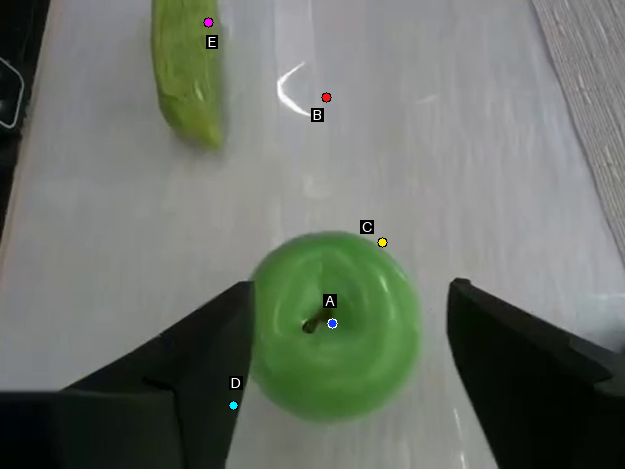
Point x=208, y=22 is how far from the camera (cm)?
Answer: I'd say 25.9 centimeters.
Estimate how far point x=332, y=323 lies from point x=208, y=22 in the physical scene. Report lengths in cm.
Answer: I get 20.3 centimeters.
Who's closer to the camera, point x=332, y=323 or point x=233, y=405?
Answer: Point x=233, y=405, it seems.
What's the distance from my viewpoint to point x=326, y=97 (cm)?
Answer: Close to 27.8 centimeters.
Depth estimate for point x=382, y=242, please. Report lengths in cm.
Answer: It's 24.4 centimeters away.
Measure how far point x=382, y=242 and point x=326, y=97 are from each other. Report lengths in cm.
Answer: Roughly 10.6 centimeters.
